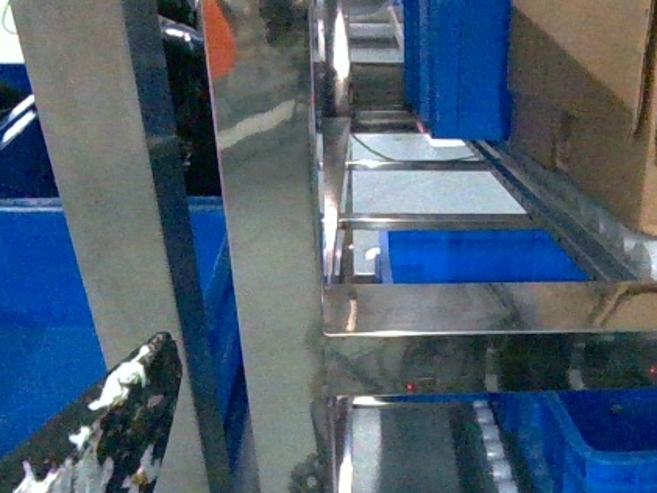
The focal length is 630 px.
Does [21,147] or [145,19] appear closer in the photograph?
[145,19]

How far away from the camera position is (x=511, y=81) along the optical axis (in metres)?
0.63

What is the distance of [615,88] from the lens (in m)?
0.35

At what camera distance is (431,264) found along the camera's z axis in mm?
1064

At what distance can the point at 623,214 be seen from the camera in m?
0.36

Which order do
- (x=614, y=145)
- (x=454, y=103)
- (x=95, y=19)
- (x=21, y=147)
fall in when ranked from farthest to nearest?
(x=21, y=147)
(x=454, y=103)
(x=614, y=145)
(x=95, y=19)

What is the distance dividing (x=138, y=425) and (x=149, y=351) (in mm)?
10

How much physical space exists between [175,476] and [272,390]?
3.17 inches

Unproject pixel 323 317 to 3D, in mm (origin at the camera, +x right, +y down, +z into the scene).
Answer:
(-1, 32, 286)

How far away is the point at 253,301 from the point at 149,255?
46 mm

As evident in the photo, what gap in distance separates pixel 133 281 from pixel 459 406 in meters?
0.73

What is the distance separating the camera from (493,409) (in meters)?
0.85

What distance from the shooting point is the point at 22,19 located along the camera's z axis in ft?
0.72

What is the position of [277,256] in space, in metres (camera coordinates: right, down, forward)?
(-0.020, 0.004, 0.260)

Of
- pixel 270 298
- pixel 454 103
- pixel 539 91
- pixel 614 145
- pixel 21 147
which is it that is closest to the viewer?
pixel 270 298

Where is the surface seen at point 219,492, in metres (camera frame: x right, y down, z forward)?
(-0.056, 0.129, 0.347)

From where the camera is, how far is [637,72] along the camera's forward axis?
323 mm

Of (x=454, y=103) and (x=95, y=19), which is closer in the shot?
(x=95, y=19)

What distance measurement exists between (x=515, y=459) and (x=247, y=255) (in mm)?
616

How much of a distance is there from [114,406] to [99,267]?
19.6 centimetres

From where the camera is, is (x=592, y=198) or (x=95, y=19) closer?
(x=95, y=19)

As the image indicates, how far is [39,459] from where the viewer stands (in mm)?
76

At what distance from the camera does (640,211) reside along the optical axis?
1.110 feet
